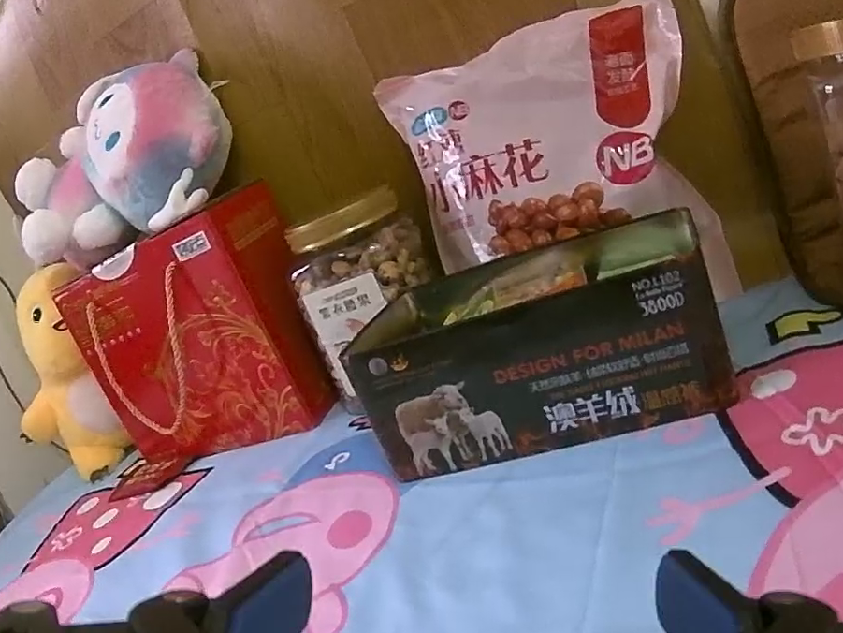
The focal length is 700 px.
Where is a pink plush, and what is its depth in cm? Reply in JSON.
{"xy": [123, 162], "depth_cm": 48.7}
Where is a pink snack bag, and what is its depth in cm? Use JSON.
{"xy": [546, 141], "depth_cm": 46.6}
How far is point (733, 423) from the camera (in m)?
0.333
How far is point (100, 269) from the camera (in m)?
0.523
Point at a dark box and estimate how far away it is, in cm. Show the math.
Position in the image: (546, 377)
Endpoints: (359, 403), (715, 303)
Size in the image = sqrt((715 - 359)^2 + (403 - 303)^2) = 370 px
Real size: about 20.0 cm
Depth = focal length * real size / size in the image = 700 * 20.0 / 370 = 37.8 cm
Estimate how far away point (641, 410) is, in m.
0.358
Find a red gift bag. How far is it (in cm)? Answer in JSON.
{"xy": [189, 349], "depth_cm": 54.1}
